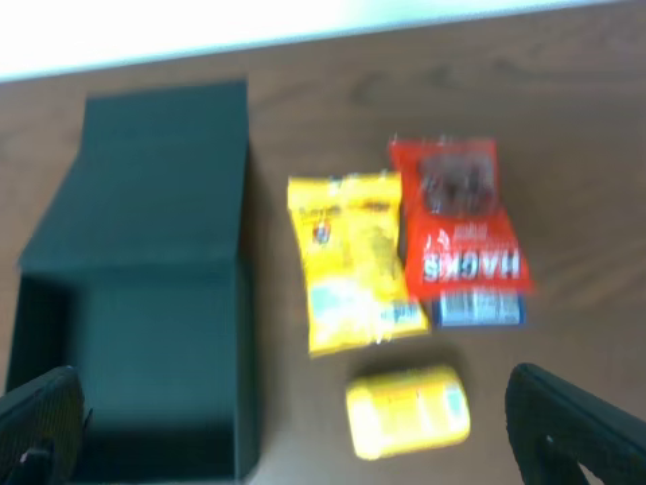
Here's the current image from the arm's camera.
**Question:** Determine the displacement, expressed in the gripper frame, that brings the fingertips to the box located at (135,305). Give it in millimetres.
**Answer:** Measured from the fingertips in gripper coordinates, the box located at (135,305) lies 158 mm to the left, 174 mm down and 305 mm forward.

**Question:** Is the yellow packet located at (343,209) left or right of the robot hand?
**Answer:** For the yellow packet located at (343,209), it's right.

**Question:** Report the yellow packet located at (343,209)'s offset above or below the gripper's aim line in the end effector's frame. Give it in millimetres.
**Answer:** Move 79 mm down.

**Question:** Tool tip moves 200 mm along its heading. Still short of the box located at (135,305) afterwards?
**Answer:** Yes

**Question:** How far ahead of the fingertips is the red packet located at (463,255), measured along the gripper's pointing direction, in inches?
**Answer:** 11.5 in.

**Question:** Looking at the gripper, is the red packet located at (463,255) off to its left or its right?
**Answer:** Should be right.

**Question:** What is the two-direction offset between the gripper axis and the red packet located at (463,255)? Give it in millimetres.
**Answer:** It's 161 mm to the right and 110 mm down.

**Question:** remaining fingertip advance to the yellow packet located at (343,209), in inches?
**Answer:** That'd be 13.0 in.

